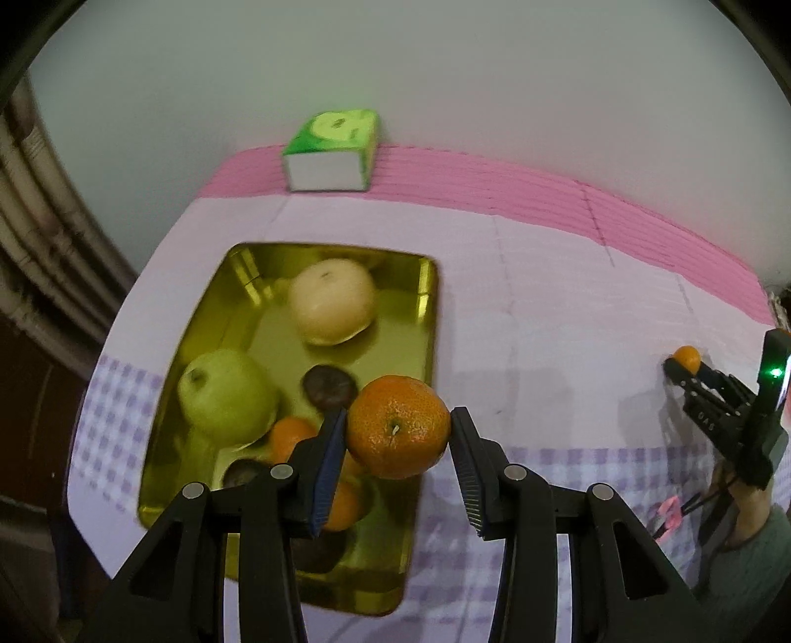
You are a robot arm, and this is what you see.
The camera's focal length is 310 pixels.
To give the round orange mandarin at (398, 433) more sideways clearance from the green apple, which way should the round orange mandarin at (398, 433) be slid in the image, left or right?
right

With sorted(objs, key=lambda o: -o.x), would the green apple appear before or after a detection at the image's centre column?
after

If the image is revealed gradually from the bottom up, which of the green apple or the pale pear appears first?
the green apple

